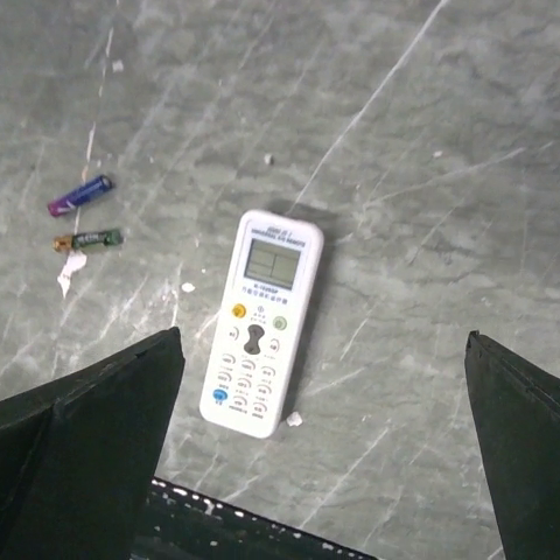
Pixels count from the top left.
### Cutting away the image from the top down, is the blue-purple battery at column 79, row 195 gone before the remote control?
Yes

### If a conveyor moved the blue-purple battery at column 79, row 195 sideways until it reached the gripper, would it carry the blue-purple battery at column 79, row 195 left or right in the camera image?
Right

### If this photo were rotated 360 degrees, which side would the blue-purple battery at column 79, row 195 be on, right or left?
Left

